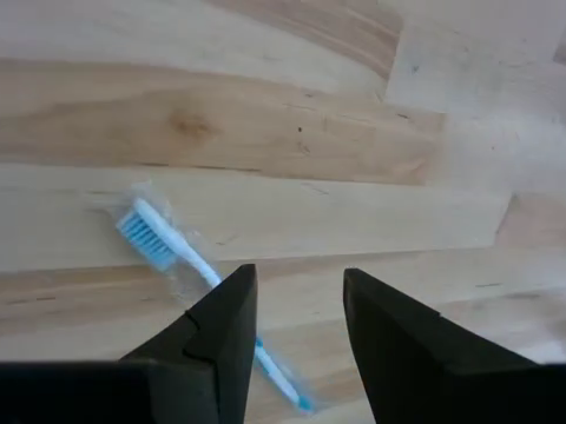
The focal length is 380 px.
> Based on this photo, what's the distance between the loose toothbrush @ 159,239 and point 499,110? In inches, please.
8 in
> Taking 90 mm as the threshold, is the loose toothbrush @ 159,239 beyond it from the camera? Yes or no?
yes
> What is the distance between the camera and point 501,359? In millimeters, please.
59 mm
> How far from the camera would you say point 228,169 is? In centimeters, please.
17 cm
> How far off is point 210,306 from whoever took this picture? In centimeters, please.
8 cm
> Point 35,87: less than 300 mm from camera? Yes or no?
yes
